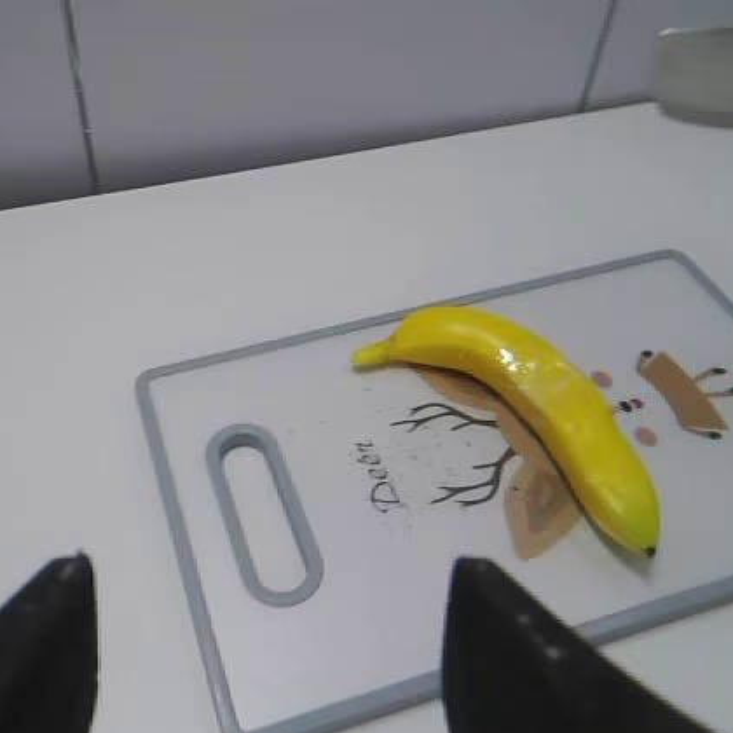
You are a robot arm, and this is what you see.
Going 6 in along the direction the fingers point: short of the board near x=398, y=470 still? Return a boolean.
True
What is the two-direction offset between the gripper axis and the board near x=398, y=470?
Right: 2.9 in, down: 5.0 in
